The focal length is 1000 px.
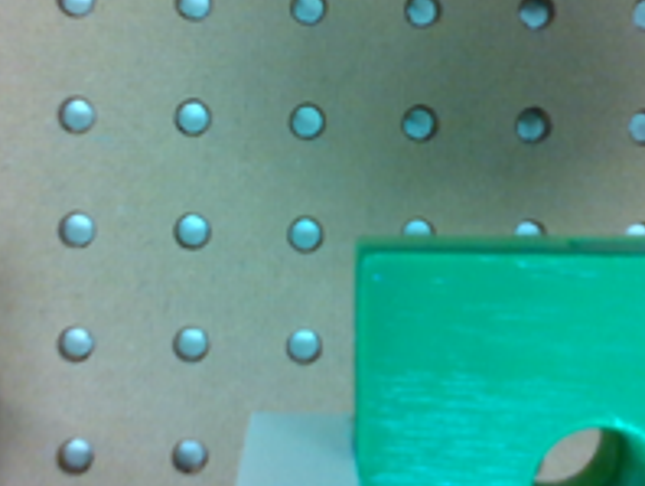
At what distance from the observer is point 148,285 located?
0.224 m

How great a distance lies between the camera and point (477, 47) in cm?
22.0

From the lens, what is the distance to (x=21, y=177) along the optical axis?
0.220 metres

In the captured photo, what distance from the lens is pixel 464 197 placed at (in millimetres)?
224

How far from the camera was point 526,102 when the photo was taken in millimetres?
222

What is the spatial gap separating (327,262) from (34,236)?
65 millimetres

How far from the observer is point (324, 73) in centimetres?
21.9

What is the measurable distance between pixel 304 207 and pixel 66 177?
53 millimetres

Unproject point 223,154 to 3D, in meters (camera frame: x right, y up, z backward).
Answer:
(-0.022, 0.020, -0.221)

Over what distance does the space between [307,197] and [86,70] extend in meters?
0.056

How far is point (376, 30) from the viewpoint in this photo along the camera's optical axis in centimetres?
21.9

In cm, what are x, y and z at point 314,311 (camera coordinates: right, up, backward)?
(-0.2, -1.5, -22.6)

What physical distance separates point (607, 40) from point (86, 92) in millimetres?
116

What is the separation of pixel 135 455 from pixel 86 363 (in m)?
0.023

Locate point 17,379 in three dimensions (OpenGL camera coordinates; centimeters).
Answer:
(-6.7, -3.0, -22.5)

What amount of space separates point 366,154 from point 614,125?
5.6cm

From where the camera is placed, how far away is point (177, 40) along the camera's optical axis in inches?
8.56

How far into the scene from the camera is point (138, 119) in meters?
0.219
